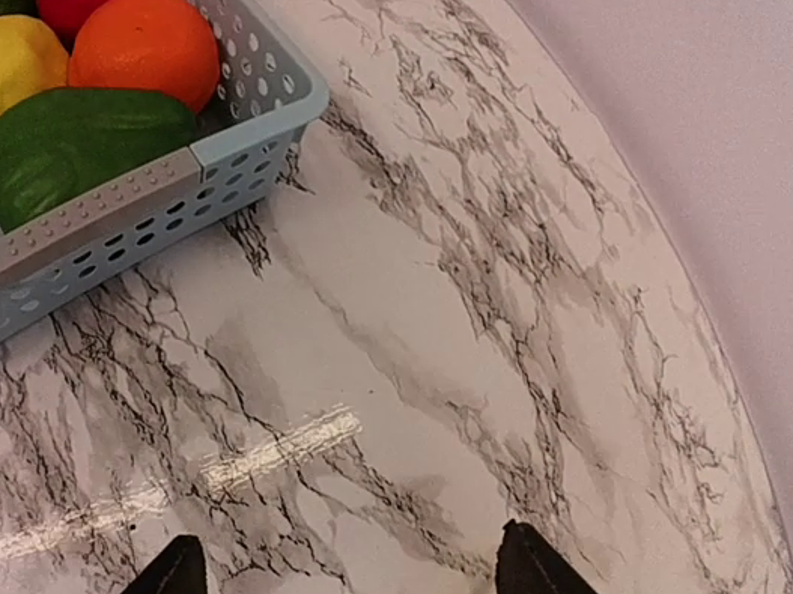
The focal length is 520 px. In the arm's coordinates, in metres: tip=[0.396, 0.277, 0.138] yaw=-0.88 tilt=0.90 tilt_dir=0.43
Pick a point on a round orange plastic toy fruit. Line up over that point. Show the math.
Round orange plastic toy fruit: at (149, 41)
Spot straight below the gripper: (255, 532)
Offset right in the picture ≈ -0.070 m
Offset up in the picture ≈ 0.194 m
Picture right, in the arm's axes = (cos(yaw), sin(yaw)) = (cos(-0.88), sin(-0.88)) = (0.637, -0.771)
Picture up, in the arm's axes = (-sin(yaw), cos(yaw)) = (0.771, 0.637)
Move = offset right * picture right + offset up * picture up = -0.070 * (0.637, -0.771) + 0.194 * (0.771, 0.637) = (0.105, 0.178) m
Goal = tip + move = (0.396, 0.277) + (0.105, 0.178) = (0.501, 0.455) m
Distance to move = sqrt(0.105^2 + 0.178^2) = 0.207 m
Lined up already (within 0.02 m)? 0.207 >= 0.02, so no
